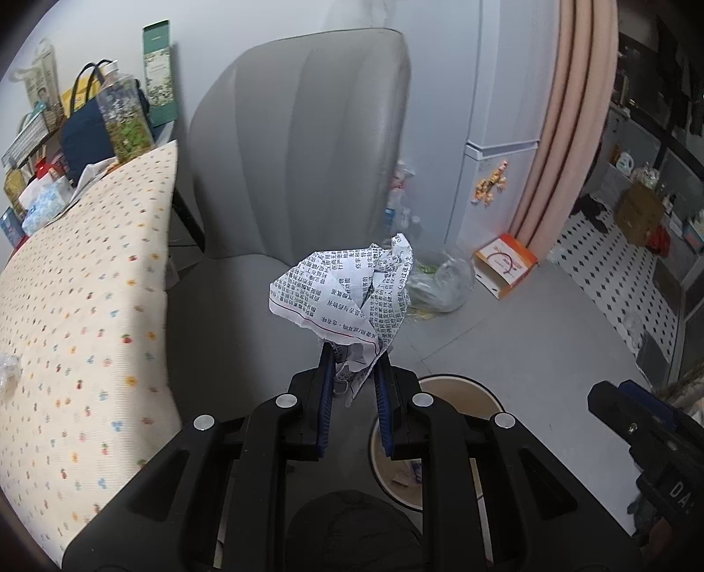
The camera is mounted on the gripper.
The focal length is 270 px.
line length the crumpled printed paper seen at (347, 288) to the spot at pixel (418, 398) (cm): 5
the round beige bin seen at (483, 396) depth value (cm): 41
Distance (the round beige bin seen at (483, 396), the spot at pixel (311, 141)) (cm): 51
the crumpled printed paper seen at (347, 288) observed depth (cm): 11
